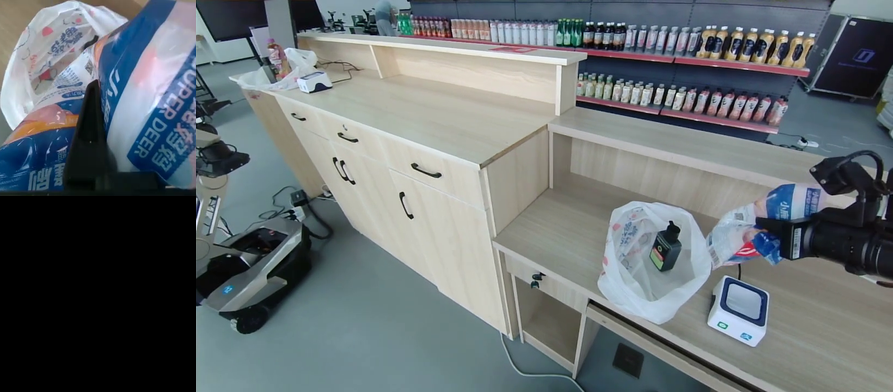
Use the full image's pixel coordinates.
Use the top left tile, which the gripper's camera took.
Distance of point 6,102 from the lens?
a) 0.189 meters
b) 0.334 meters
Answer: b
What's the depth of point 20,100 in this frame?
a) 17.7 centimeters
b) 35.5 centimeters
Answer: b
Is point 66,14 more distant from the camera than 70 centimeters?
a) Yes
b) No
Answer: b
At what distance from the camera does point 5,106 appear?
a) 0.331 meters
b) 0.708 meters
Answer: a
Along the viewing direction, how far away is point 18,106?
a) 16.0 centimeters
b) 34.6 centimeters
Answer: b
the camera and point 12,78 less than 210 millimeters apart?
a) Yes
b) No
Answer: b
